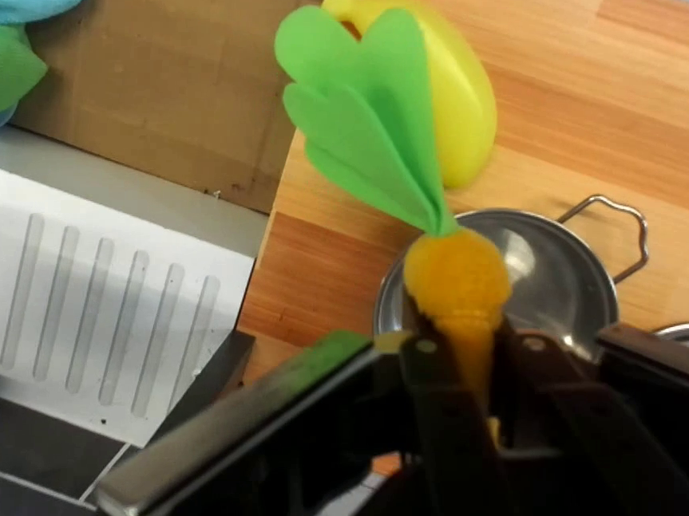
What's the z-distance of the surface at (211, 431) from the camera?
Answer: 0.098 meters
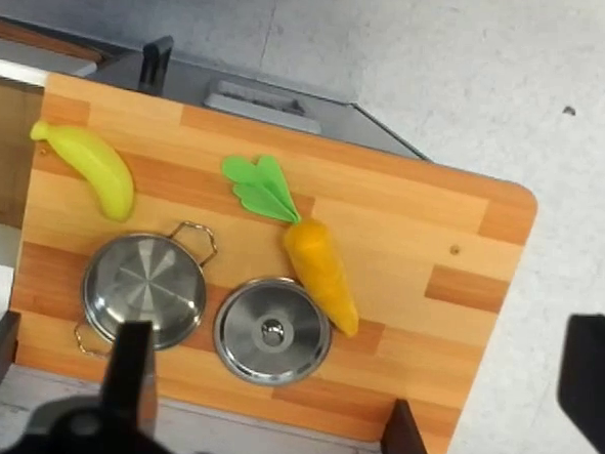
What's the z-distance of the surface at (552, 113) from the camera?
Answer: 1.164 meters
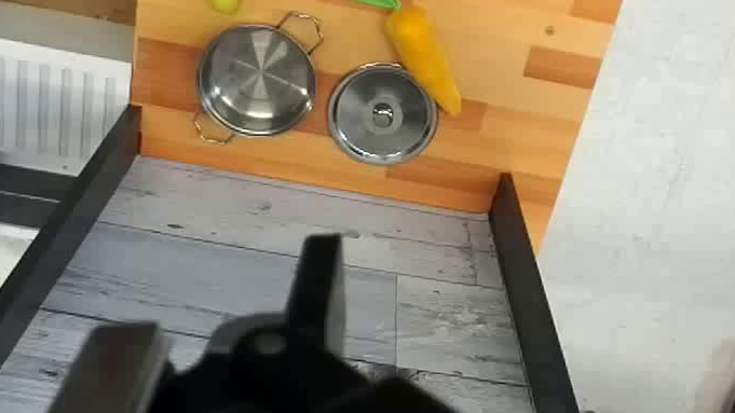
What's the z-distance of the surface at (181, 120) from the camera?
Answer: 0.708 meters
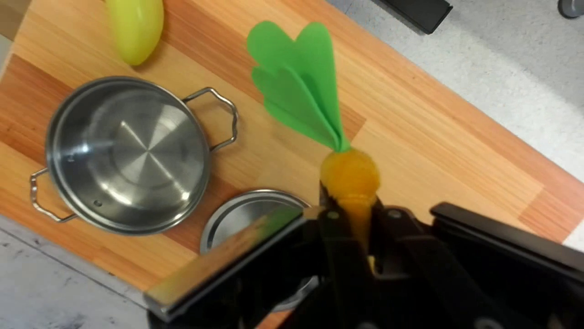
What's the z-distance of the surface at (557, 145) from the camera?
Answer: 0.812 meters
